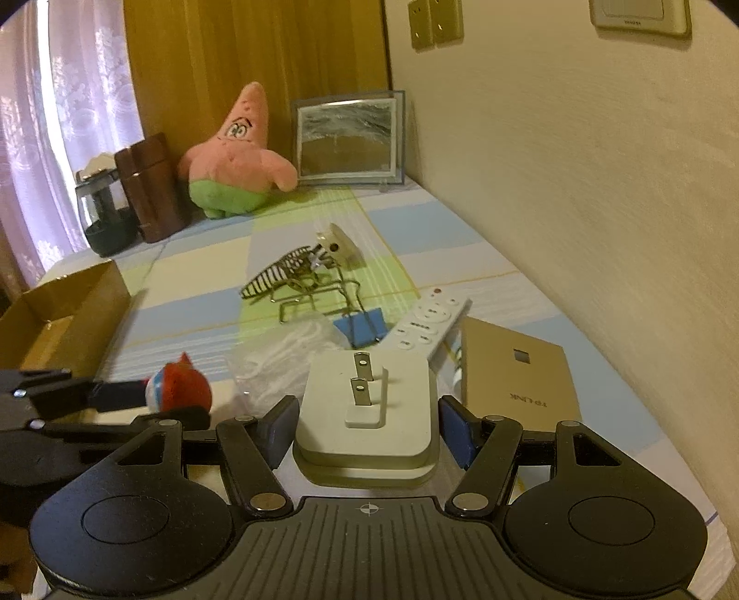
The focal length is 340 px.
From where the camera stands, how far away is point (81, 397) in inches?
5.89

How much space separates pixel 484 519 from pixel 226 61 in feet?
2.35

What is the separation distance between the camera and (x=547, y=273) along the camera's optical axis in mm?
300

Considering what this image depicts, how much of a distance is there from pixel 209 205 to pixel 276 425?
541mm

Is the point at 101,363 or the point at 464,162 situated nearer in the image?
the point at 101,363

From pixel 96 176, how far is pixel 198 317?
437mm

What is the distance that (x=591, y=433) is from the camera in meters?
0.07

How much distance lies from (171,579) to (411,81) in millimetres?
634

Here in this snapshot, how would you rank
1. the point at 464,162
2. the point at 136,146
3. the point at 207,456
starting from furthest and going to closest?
the point at 136,146
the point at 464,162
the point at 207,456

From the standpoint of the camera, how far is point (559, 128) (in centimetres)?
22.2

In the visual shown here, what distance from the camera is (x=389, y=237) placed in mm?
421

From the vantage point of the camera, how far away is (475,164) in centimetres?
38.2

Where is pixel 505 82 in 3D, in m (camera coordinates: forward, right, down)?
(0.263, 0.137, -0.232)

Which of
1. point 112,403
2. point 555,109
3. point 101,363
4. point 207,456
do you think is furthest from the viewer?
point 101,363

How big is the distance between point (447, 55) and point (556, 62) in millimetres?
211

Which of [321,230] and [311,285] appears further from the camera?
[321,230]

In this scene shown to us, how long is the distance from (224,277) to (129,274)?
212mm

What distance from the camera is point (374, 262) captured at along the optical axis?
1.237 ft

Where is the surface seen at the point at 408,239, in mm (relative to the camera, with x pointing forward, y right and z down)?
(413, 51, -96)

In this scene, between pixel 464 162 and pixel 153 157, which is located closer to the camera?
pixel 464 162

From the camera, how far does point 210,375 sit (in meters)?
0.27

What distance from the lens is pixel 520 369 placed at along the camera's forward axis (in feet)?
0.69

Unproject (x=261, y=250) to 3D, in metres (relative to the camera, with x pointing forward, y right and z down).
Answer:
(0.439, -0.140, -0.090)
